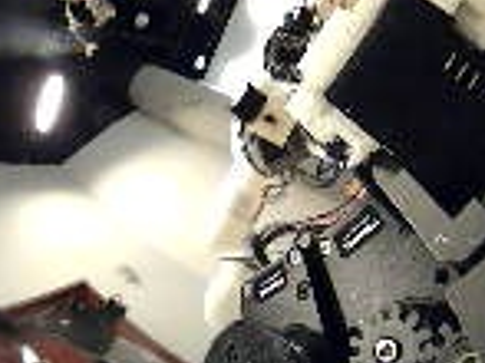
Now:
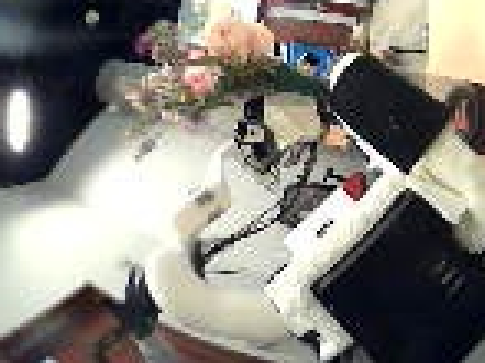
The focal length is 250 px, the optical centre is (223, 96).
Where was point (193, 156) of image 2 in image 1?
[212, 177]
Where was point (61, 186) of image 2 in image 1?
[73, 176]
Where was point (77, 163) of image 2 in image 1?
[95, 157]
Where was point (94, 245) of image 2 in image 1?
[96, 243]
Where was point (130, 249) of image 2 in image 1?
[133, 255]
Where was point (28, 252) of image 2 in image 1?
[28, 233]
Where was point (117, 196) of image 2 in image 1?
[129, 199]
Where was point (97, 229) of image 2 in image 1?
[102, 227]
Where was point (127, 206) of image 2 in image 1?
[136, 211]
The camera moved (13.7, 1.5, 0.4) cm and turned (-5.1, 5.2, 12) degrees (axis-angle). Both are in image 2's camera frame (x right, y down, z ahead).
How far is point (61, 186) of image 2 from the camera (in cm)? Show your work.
Match in image 1: (73, 176)
Lens distortion: too large to triangulate
Estimated depth ≈ 242.3 cm
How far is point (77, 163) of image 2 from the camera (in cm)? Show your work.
Match in image 1: (95, 157)
Lens distortion: too large to triangulate
Estimated depth ≈ 270.5 cm
